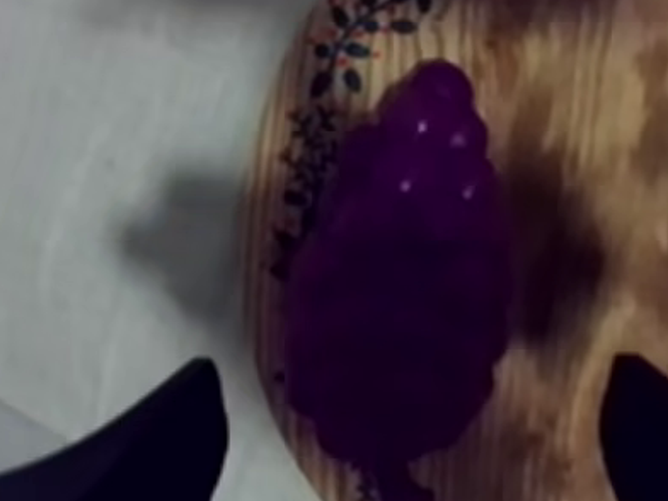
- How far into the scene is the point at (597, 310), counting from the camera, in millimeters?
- 202 millimeters
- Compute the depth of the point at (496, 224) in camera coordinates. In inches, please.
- 6.7 inches
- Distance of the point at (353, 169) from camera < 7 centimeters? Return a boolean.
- false
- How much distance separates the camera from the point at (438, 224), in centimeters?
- 16.2 centimeters
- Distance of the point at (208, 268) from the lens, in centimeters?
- 23.1 centimeters
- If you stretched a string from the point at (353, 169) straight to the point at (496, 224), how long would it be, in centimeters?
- 4.0 centimeters
